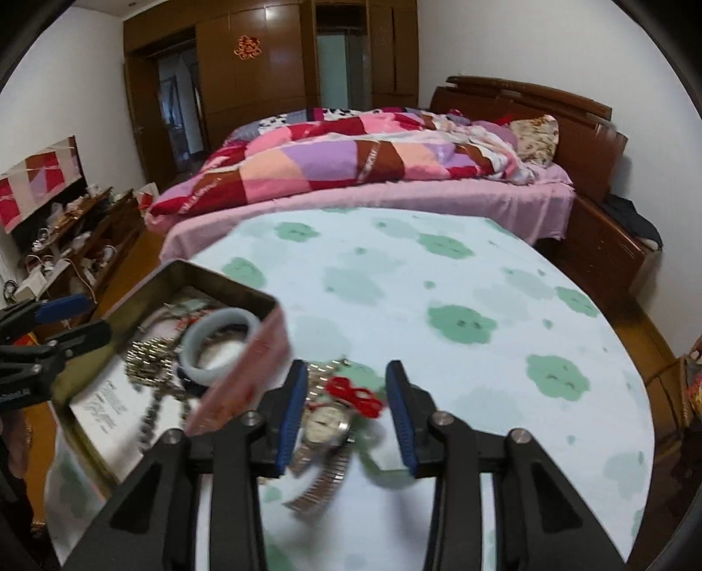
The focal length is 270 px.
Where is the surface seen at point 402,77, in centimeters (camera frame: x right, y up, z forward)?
(73.4, 272.1, 239.7)

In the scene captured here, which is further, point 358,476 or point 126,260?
point 126,260

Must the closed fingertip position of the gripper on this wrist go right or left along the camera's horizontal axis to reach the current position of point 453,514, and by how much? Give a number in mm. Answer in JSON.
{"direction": "right", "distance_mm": 23}

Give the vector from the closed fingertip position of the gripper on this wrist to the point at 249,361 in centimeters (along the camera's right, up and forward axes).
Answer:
(-6.3, -0.4, 4.0)

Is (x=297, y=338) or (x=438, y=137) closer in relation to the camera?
(x=297, y=338)

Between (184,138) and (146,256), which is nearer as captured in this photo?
(146,256)

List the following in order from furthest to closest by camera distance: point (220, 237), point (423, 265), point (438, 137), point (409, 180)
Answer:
point (438, 137) > point (409, 180) > point (220, 237) > point (423, 265)

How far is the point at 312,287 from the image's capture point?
269 mm

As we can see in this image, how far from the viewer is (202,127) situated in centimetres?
340.2

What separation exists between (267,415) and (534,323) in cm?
25.1

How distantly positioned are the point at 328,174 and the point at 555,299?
2.502 feet

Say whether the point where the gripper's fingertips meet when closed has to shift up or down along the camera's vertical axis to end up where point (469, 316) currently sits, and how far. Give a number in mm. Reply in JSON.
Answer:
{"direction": "up", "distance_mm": 21}

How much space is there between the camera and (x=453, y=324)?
0.22 m

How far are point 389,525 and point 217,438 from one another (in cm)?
12.5

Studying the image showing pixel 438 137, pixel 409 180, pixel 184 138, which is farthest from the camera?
pixel 184 138

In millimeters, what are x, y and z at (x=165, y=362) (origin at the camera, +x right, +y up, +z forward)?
(-157, -55, 197)

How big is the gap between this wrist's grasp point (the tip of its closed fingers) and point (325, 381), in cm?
6.9

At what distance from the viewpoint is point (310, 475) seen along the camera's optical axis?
14.3 centimetres

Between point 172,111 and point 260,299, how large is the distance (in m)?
4.62

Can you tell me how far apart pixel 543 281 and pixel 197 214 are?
0.91 m

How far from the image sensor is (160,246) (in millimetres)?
1603

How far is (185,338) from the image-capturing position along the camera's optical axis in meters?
0.19

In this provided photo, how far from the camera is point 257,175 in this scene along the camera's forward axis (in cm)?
77.0

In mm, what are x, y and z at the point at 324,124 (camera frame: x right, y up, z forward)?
(-79, 762, 991)

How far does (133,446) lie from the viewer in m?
0.14

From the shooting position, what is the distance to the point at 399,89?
2.51 m

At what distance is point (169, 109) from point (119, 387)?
4.51m
